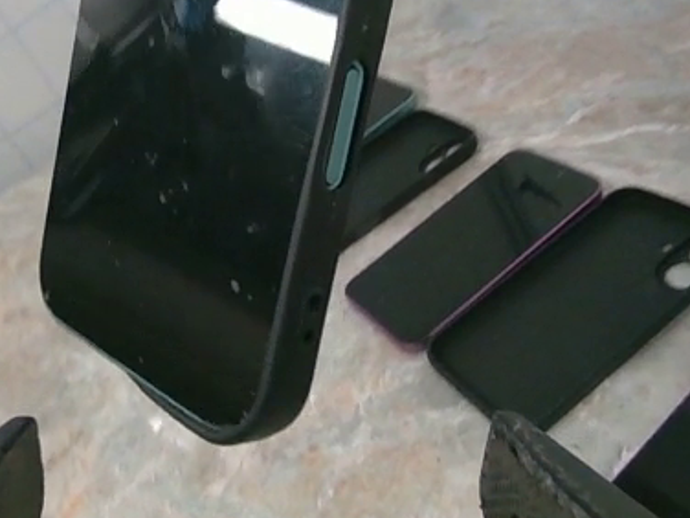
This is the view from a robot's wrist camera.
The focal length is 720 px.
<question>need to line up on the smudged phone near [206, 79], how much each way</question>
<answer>left: 0.4 inches, then up: 1.5 inches</answer>
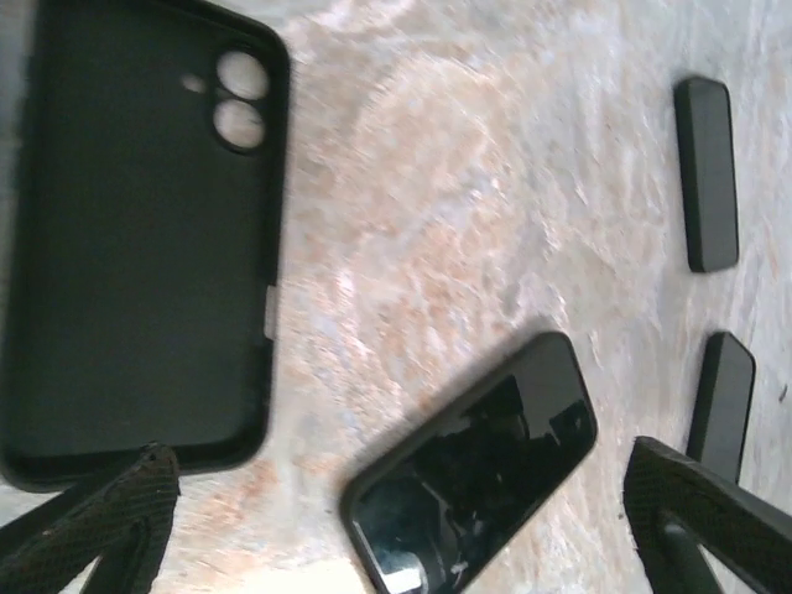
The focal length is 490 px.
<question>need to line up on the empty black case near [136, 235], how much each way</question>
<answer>left: 3.1 inches, then up: 0.9 inches</answer>
